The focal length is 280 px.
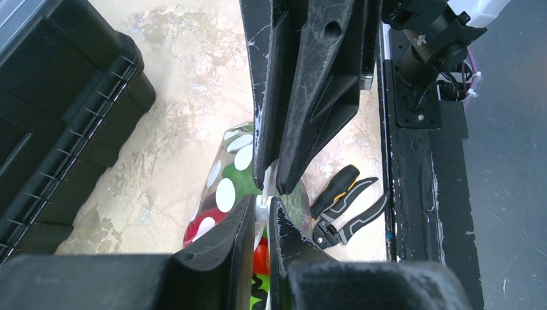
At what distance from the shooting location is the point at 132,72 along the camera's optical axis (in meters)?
0.36

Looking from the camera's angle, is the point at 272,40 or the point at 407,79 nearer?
the point at 272,40

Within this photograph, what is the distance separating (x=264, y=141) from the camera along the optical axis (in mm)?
141

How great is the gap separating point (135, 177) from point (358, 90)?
38.4 cm

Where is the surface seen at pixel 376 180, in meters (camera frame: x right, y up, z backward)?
(0.151, -0.037, -0.421)

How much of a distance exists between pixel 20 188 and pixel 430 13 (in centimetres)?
44.7

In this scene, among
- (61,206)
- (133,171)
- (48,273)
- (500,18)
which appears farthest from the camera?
(500,18)

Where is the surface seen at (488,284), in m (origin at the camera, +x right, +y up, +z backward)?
(0.287, -0.174, -0.373)

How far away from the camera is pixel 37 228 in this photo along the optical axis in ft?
1.10

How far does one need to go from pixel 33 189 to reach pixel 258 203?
1.021 feet

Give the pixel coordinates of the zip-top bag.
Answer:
[224,192]

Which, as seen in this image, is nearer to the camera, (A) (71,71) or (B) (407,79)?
(A) (71,71)

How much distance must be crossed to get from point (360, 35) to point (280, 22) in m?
0.04

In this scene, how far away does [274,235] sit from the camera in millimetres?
94

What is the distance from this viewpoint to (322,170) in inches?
16.98

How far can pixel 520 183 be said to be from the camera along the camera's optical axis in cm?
41.5

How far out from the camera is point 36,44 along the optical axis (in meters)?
0.27

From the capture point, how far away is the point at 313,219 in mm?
397
